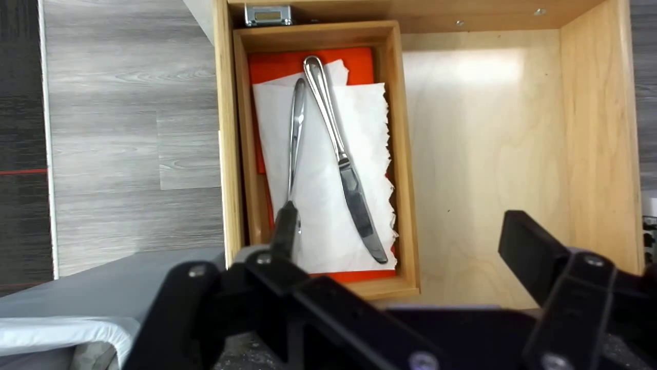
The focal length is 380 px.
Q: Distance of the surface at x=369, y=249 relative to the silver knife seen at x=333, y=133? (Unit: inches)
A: 4.9
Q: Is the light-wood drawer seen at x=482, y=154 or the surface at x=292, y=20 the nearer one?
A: surface at x=292, y=20
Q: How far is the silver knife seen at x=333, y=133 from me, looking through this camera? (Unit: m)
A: 0.389
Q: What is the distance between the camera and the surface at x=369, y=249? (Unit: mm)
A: 390
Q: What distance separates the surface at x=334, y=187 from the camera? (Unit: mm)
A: 389
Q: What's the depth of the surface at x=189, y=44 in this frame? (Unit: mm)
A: 1091
